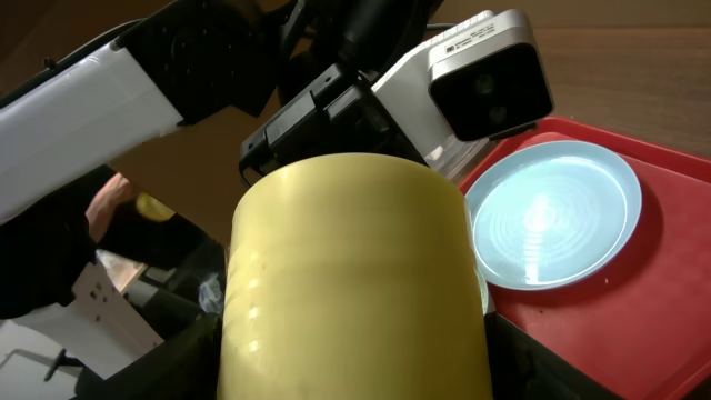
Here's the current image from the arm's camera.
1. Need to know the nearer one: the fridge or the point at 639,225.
can't see any fridge
2. Give a pixel on the pale blue plate, and its distance along the optical axis in cm.
556,211, 38.4 cm
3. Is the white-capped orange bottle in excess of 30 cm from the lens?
white-capped orange bottle not found
